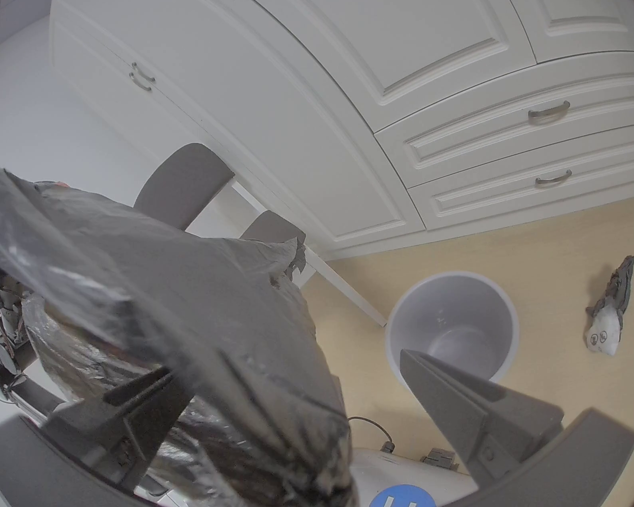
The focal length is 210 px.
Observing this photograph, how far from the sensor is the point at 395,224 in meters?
0.673

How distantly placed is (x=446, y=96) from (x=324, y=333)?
2.631 feet

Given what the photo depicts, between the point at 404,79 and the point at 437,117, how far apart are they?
0.351 feet

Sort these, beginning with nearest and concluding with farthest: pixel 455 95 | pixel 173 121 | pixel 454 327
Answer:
1. pixel 455 95
2. pixel 454 327
3. pixel 173 121

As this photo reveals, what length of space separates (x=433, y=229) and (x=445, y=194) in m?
0.150

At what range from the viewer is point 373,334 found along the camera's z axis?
64.0cm

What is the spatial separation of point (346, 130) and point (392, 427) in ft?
2.488

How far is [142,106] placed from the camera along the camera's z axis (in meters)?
0.482

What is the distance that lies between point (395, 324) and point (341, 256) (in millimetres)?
569

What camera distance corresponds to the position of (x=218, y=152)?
24.07 inches

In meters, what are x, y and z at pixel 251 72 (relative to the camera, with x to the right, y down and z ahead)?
(-0.145, -0.426, 0.374)

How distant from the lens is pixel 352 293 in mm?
523

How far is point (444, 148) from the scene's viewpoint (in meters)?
0.416

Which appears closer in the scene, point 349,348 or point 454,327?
point 454,327

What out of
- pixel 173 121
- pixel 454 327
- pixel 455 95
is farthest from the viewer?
pixel 173 121

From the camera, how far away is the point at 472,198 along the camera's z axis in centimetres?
48.8

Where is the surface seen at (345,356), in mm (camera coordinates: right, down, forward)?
(99, 346, 652)

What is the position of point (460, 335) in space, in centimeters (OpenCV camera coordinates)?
(37.1, 20.8, 45.5)

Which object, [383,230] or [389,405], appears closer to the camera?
[389,405]

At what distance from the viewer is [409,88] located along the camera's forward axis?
335 millimetres

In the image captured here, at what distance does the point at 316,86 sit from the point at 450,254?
619 millimetres

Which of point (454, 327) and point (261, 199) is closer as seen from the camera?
point (454, 327)

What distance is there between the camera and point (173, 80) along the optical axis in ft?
1.305
